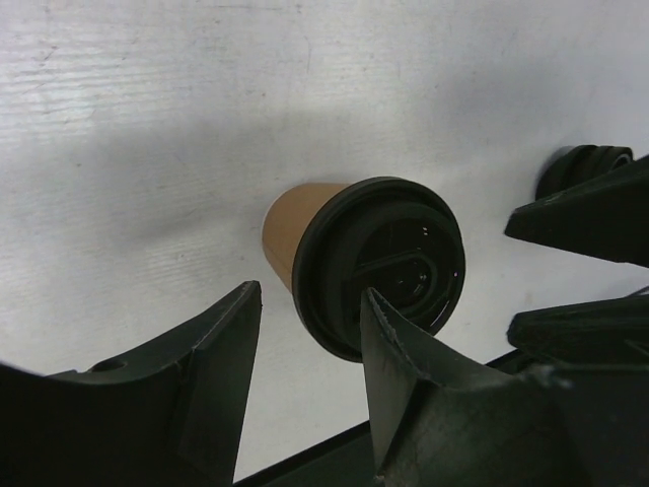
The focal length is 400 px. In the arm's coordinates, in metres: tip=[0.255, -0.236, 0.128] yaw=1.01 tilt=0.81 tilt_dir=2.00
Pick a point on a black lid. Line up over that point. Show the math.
Black lid: at (386, 235)
Spot straight below the gripper: (288, 280)
Gap right in the picture ≈ 0.038 m
Gap up in the picture ≈ 0.018 m
Picture right, in the arm's axes = (cos(yaw), sin(yaw)) = (cos(1.01), sin(1.01)) = (0.532, 0.847)
Picture up, in the arm's axes = (-sin(yaw), cos(yaw)) = (-0.847, 0.532)
Move = gap right × picture right + gap up × picture up = 0.038 × (0.532, 0.847) + 0.018 × (-0.847, 0.532) = (0.005, 0.042) m
Target = tip + move = (0.255, -0.236) + (0.005, 0.042) = (0.260, -0.194) m
Length of the move = √(0.005² + 0.042²) = 0.042 m
Lined up to begin with (within 0.02 m)? 0.042 ≥ 0.02, so no
